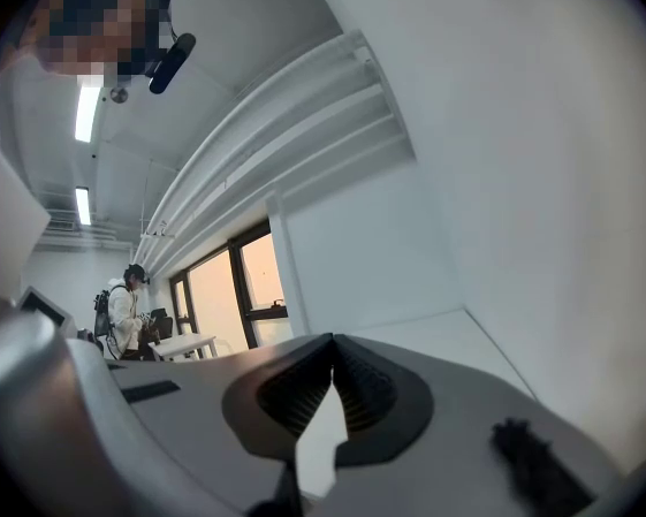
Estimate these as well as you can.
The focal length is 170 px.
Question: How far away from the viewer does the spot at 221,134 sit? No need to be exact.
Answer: The distance from the camera to the spot at 221,134 is 0.8 meters.

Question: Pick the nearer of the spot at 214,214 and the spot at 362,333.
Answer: Of the spot at 214,214 and the spot at 362,333, the shallower in depth is the spot at 362,333.

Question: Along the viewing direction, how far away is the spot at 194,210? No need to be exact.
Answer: In this image, the depth of the spot at 194,210 is roughly 1.4 meters.

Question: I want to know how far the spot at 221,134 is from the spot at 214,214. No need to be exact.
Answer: The straight-line distance between the spot at 221,134 and the spot at 214,214 is 1.1 meters.

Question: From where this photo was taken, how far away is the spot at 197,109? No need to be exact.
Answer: In camera coordinates, the spot at 197,109 has a depth of 1.4 meters.

